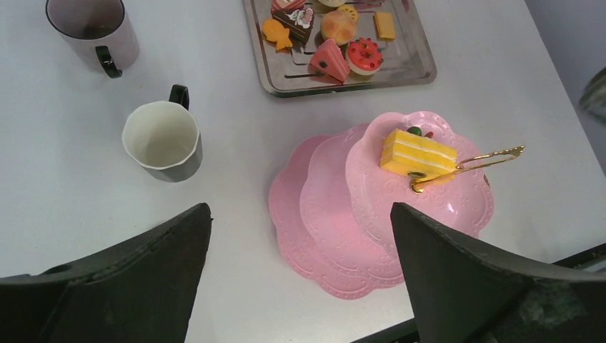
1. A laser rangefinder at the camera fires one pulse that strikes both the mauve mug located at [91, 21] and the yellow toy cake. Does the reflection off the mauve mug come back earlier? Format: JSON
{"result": "no"}
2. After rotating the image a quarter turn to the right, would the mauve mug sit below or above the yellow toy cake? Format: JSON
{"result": "above"}
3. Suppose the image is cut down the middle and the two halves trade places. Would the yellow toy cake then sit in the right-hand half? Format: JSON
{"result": "no"}
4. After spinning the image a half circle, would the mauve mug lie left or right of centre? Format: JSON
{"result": "right"}
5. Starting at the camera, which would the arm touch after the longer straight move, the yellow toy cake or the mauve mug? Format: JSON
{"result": "the mauve mug"}
